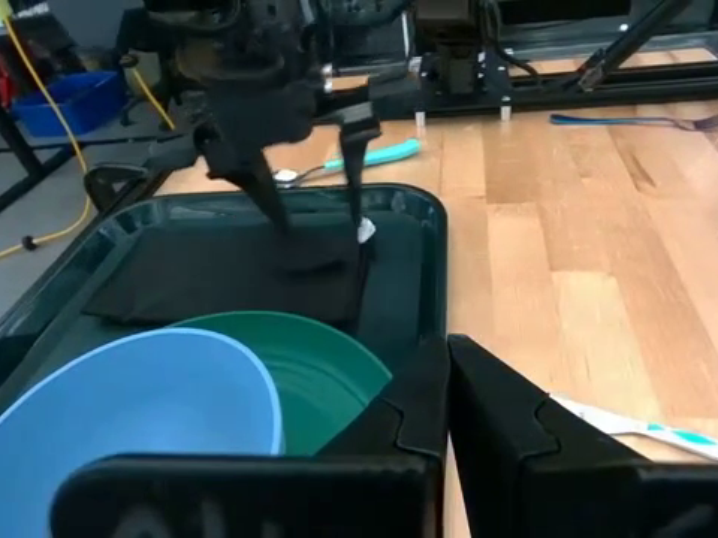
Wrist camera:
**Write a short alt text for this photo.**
Robot arm over a tray of tableware

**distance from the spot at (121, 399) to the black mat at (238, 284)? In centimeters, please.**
15.0

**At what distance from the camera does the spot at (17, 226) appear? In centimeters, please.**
231.9

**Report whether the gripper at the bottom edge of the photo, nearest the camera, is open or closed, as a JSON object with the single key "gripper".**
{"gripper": "closed"}

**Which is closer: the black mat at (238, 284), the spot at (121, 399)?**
spot at (121, 399)

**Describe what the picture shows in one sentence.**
A black robot arm reaches over a dark green tray holding a black cloth-like mat, a green plate and a blue bowl, with several utensils lying around on a wooden tabletop and another gripper in the foreground.

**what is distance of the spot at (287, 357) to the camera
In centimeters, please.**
33.8

